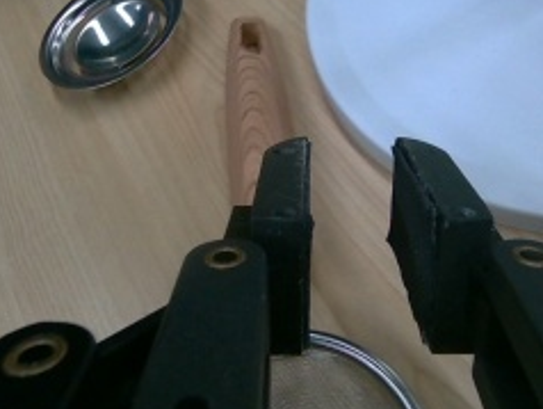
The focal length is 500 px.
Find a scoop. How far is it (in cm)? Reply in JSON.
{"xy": [110, 30], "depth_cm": 23.4}
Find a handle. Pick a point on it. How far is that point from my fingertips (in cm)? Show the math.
Where the fingertips would meet: at (362, 193), depth ≈ 11.2 cm
Handle: at (258, 115), depth ≈ 18.0 cm
Ahead = object depth − fingertip depth = 18.0 − 11.2 = 6.8 cm
Right of the fingertips ≈ -3.2 cm
Down from the fingertips ≈ -2.4 cm
Total distance = √(ahead² + right² + down²) = √(6.8² + (-3.2)² + (-2.4)²) = 7.9 cm
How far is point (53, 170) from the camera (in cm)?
21.4
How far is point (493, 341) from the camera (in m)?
0.074
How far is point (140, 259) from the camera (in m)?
0.184
